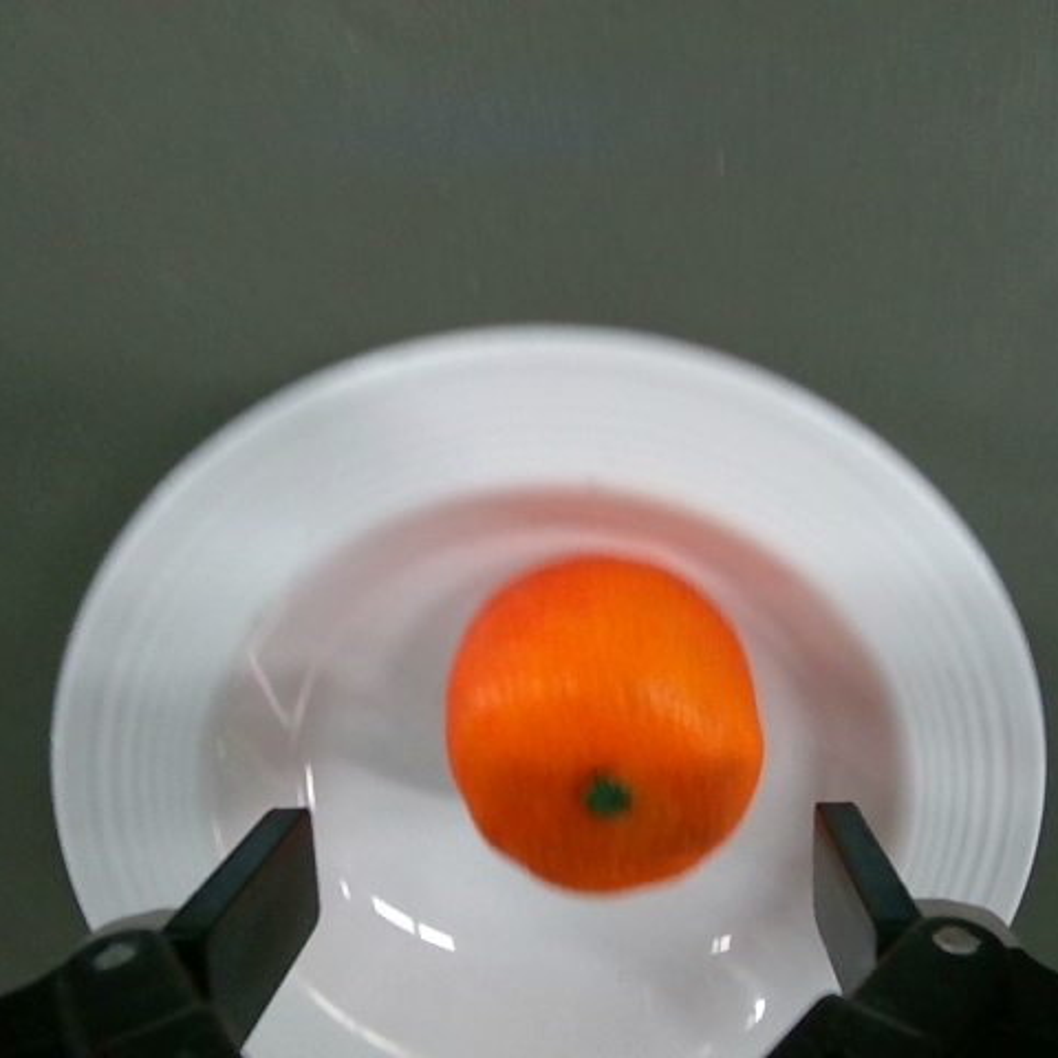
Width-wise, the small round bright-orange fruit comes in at 63 mm.
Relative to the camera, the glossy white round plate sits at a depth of 175 mm.
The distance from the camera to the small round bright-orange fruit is 158 mm.
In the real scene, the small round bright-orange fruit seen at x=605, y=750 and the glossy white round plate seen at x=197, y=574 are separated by 92 mm, point to point.
